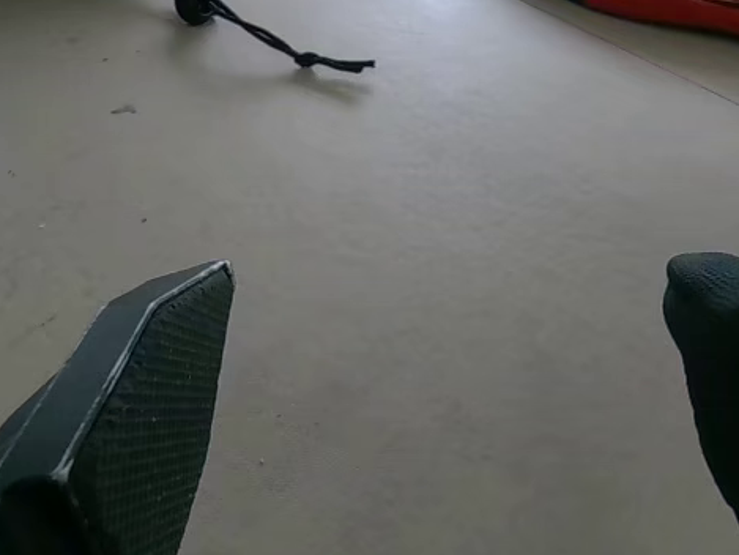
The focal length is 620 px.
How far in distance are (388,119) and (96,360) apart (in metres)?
0.191

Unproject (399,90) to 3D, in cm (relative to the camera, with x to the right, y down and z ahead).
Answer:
(1.3, -7.7, 25.4)

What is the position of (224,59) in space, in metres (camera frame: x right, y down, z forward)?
(-0.058, -0.088, 0.248)

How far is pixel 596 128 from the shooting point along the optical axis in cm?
26.0

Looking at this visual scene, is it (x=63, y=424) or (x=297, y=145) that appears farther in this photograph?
(x=297, y=145)

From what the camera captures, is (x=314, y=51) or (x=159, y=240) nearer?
(x=159, y=240)

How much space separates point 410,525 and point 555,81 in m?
0.215

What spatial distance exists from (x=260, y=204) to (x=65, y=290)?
6.3 centimetres

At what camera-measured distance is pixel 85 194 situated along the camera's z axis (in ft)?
0.634

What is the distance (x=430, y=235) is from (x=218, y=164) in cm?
7.5

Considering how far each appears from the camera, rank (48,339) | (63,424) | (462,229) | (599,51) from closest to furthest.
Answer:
(63,424)
(48,339)
(462,229)
(599,51)

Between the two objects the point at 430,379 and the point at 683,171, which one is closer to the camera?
the point at 430,379

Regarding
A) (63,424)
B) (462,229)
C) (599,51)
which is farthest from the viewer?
(599,51)

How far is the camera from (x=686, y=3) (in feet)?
1.054

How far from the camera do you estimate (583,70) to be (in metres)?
0.291

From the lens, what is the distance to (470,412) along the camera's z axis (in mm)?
162

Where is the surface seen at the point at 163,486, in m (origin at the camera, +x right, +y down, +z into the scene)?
(-0.023, 0.023, 0.072)

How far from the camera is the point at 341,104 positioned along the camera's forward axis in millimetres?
241

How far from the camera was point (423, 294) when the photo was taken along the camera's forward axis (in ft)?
0.617

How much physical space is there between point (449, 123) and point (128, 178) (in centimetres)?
12.2

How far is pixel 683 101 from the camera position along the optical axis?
28.6cm

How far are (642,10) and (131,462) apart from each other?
1.155 ft

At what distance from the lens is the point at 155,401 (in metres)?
0.071
